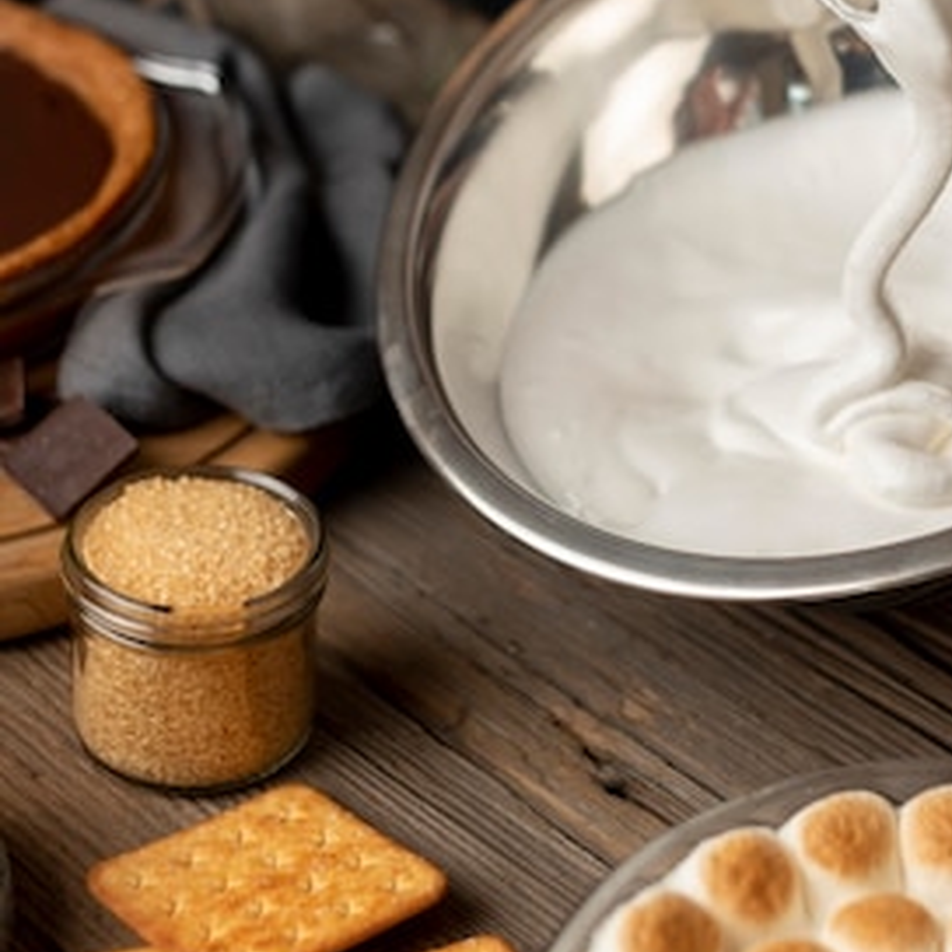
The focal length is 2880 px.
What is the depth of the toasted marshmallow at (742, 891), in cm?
83.8
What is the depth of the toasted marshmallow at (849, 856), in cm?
85.3
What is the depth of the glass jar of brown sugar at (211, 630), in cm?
100.1
